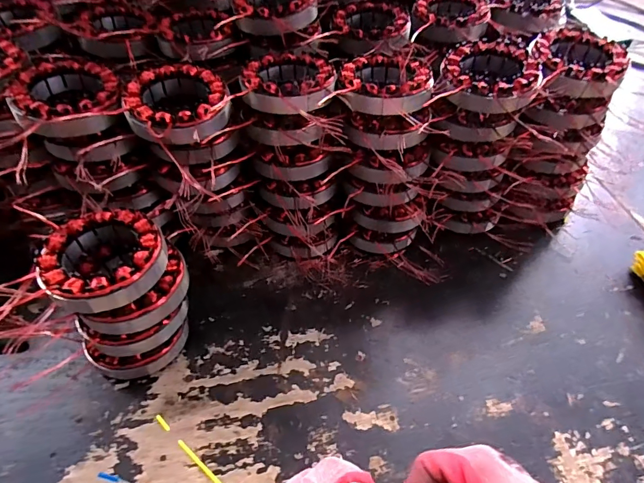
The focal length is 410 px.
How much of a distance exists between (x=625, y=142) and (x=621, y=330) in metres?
0.324

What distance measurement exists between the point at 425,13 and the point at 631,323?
0.398 m

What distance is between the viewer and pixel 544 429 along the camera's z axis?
0.341m

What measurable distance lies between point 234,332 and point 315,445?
0.132m

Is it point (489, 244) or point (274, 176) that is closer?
point (274, 176)

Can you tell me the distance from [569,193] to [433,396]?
0.942 ft

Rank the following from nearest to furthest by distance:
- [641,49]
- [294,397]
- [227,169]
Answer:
[294,397] → [227,169] → [641,49]

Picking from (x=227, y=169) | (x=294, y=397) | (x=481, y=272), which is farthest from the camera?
(x=481, y=272)

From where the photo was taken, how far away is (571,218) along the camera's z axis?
1.657 ft

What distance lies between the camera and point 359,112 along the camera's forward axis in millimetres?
377

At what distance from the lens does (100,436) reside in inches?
13.11

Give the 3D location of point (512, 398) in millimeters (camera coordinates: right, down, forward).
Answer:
(166, 138, 360)

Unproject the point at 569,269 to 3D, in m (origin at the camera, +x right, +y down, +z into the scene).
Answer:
(0.277, 0.032, 0.460)

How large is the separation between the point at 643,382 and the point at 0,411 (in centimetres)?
55.8

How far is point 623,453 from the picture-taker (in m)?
0.330

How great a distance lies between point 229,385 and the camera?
0.365 meters

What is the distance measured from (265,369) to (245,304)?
0.077 meters

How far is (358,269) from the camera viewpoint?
0.458 meters

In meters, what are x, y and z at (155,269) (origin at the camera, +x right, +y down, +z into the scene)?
(-0.138, 0.024, 0.340)

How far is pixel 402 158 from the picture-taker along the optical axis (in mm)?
388

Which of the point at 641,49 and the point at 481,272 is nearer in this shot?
the point at 481,272

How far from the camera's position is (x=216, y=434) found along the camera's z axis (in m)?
0.337

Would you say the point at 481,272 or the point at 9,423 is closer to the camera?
the point at 9,423
